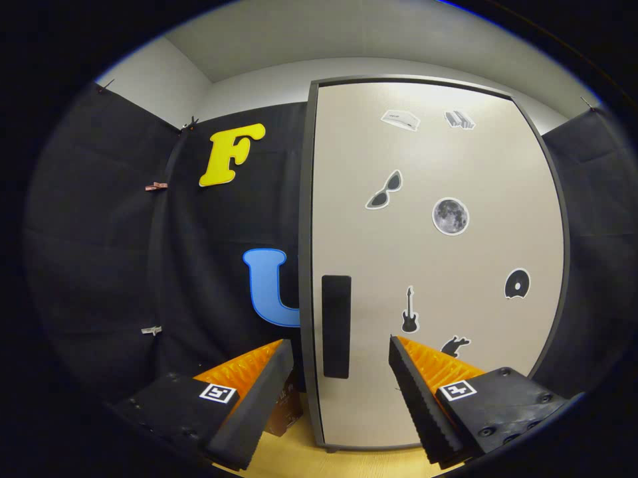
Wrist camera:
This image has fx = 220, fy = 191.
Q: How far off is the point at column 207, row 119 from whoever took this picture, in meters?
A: 0.893 meters
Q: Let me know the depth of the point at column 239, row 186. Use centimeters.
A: 76.2 centimeters
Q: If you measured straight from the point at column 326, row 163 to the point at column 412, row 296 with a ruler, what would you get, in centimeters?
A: 20.9 centimeters
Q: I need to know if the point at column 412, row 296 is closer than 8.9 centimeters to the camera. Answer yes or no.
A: no
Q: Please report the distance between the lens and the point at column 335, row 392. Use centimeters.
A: 22.5 centimeters
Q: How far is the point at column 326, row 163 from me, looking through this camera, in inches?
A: 10.2 inches
